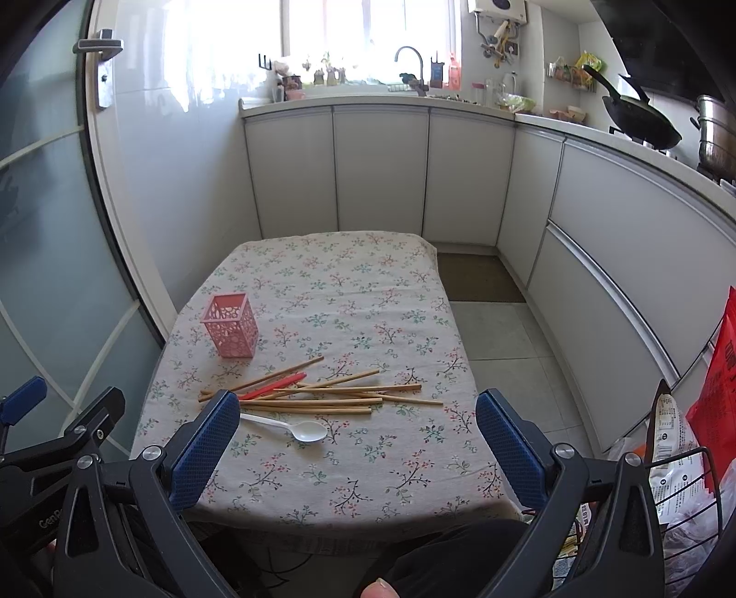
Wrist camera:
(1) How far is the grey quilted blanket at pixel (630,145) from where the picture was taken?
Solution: Not in view.
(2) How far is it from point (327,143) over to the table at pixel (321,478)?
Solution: Approximately 1202 mm.
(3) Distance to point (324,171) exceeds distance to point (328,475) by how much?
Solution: Approximately 809 mm.
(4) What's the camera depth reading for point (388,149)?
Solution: Approximately 1070 mm.
